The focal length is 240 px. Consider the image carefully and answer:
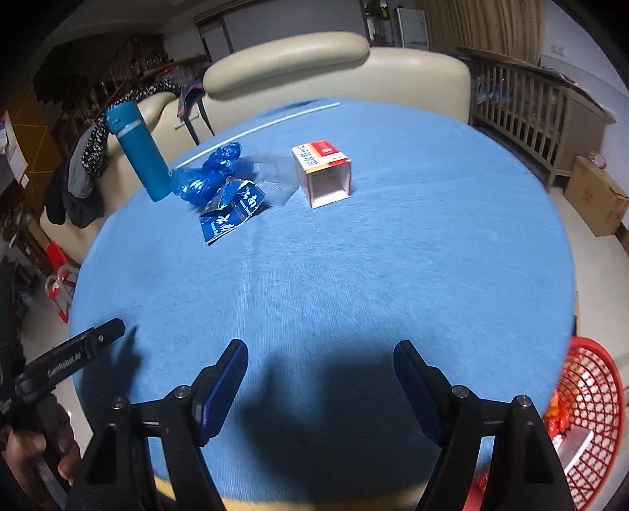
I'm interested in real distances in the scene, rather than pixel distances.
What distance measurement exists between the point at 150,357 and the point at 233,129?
0.662m

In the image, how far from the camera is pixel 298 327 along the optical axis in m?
0.173

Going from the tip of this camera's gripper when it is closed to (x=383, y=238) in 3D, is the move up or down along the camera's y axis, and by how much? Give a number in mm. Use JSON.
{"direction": "up", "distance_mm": 72}

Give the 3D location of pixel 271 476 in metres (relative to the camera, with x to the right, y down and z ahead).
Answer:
(-0.029, 0.123, 0.109)

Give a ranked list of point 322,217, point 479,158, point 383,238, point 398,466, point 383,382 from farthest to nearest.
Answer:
point 479,158 > point 322,217 > point 383,238 > point 383,382 > point 398,466

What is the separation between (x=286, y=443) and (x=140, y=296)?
0.231 meters

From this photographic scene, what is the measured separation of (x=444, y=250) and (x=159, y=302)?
28.3 cm

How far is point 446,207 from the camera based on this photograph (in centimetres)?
22.2

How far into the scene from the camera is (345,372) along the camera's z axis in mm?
146

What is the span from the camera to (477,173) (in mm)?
256

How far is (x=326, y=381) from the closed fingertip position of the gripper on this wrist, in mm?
35

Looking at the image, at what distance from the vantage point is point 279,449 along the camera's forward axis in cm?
12.1

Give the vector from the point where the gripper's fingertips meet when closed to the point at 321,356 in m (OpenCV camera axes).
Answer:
(0.002, 0.017, 0.027)

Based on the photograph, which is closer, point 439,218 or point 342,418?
point 342,418

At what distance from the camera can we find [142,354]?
178 mm

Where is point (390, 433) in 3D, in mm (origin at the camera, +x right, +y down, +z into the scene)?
(43, 93, 117)

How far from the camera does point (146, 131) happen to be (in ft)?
0.991

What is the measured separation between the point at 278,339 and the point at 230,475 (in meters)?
0.107

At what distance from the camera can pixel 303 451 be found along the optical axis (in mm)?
118

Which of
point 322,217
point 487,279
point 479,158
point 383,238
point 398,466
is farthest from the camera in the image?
point 479,158

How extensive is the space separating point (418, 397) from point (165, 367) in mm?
194

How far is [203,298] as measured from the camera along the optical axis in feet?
0.678

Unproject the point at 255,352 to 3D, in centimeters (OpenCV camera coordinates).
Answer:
(-4.5, 5.5, 16.6)

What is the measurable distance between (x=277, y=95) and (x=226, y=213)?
1.886 feet

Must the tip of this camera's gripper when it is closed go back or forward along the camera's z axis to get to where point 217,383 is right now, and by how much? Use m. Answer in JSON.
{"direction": "back", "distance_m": 0.050}
